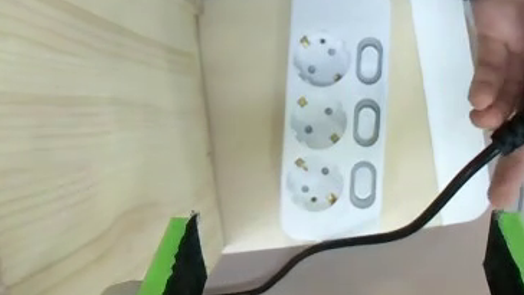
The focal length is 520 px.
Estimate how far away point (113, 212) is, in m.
0.197
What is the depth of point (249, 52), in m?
0.390
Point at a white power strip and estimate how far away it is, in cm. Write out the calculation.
Position in the image: (333, 171)
Endpoints: (286, 108), (385, 113)
Size in pixels = sqrt((385 - 286)**2 + (113 - 108)**2) = 99 px
Real size ~ 6.7 cm
Distance from the camera = focal length * real size / size in pixels = 520 * 6.7 / 99 = 35.2 cm
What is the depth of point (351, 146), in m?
0.348
